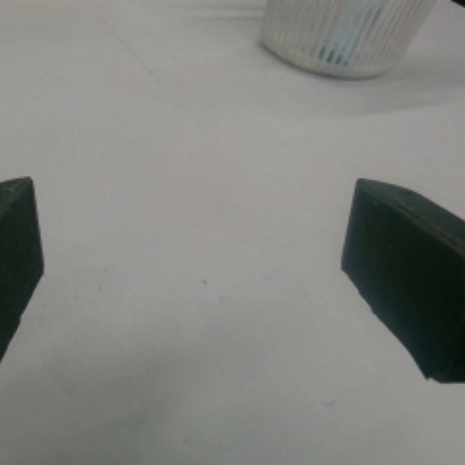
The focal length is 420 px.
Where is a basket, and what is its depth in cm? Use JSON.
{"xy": [345, 35], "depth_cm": 30.9}
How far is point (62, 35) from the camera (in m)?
0.309
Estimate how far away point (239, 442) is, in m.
0.130
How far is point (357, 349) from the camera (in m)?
0.162
